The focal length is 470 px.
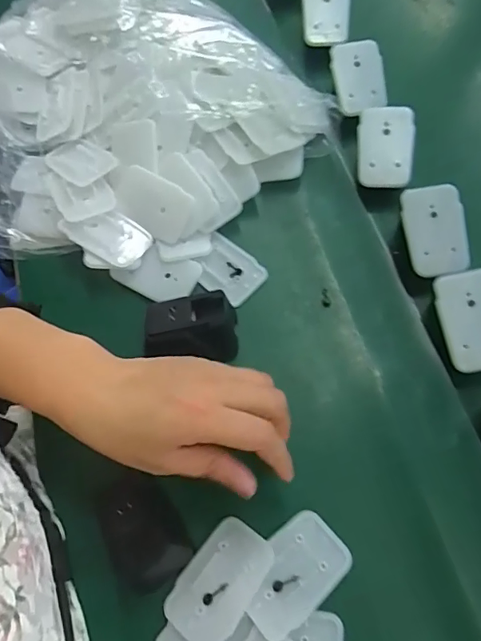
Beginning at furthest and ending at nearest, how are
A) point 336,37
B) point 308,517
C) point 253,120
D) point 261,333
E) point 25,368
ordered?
point 336,37 > point 253,120 > point 261,333 > point 308,517 > point 25,368

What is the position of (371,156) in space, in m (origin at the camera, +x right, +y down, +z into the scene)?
(0.109, -0.137, 0.393)

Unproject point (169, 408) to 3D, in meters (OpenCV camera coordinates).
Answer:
(-0.038, 0.046, 0.251)

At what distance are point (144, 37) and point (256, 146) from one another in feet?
0.478

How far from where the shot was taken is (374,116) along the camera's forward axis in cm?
39.4

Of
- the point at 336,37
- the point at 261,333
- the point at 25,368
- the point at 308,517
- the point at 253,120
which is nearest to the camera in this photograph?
the point at 25,368

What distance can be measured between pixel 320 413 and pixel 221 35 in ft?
1.114

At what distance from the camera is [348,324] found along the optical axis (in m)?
0.358

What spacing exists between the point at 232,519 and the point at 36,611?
5.93 inches

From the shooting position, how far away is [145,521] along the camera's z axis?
0.289 metres

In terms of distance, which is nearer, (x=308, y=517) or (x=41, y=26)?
(x=308, y=517)

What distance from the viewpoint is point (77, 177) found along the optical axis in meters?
0.392

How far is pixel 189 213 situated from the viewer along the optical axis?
383mm

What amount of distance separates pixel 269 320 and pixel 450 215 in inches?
6.20

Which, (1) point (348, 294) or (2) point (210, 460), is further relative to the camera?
(1) point (348, 294)

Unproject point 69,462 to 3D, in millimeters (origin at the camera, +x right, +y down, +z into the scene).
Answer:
(-119, 99, 329)

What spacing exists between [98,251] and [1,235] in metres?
0.094

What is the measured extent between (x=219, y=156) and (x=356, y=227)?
132 mm

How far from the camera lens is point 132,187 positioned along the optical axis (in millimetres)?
388

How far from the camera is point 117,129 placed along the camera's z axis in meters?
0.411

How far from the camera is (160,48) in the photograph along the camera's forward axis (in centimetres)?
42.1

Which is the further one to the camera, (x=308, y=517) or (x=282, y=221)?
(x=282, y=221)

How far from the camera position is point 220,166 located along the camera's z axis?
40.5 cm
